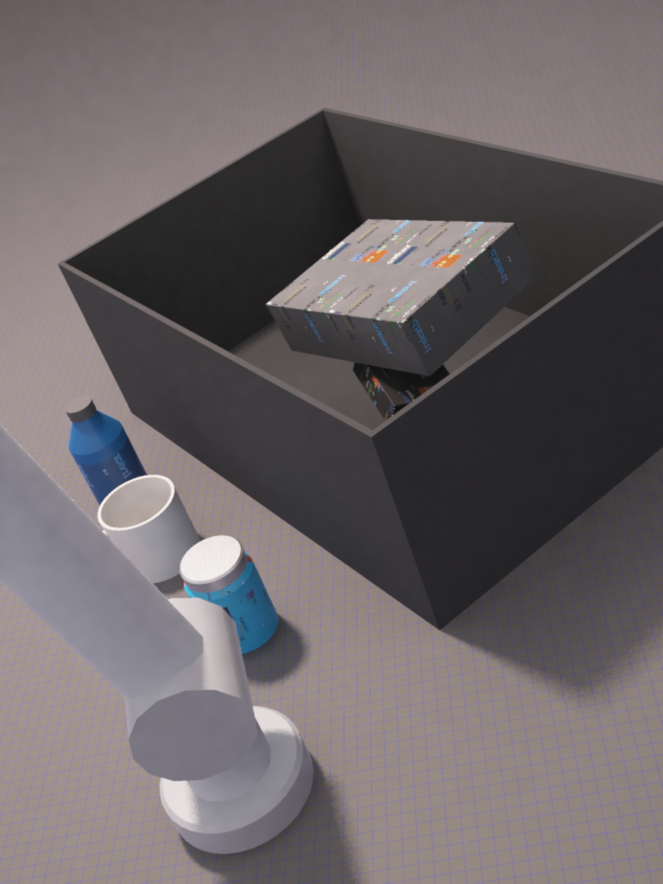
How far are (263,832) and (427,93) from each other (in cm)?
145.2

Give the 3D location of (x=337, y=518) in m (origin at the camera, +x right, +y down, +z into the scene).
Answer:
(0.005, 0.070, 1.078)

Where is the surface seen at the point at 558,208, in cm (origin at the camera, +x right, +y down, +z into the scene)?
(23.5, -24.2, 121.8)

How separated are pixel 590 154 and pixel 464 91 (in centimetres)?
39.4

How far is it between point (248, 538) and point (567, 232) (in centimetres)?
46.0

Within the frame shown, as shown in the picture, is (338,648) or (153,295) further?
(153,295)

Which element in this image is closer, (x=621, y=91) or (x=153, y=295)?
(x=153, y=295)

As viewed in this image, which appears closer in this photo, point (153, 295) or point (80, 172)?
point (153, 295)

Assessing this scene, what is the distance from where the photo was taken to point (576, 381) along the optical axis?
3.356ft

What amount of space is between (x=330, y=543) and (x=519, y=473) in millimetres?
213

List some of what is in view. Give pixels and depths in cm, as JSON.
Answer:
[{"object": "mug", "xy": [154, 535], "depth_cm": 116.6}, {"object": "jar", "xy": [230, 587], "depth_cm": 103.2}]

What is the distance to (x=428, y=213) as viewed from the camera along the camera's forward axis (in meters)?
1.423

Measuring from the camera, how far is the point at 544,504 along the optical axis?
3.461 ft

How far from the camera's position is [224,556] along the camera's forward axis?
104.1cm

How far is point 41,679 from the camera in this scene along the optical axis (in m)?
1.135

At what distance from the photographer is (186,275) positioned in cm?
144.8

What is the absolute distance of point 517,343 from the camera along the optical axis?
0.964 metres

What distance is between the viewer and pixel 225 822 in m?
0.892
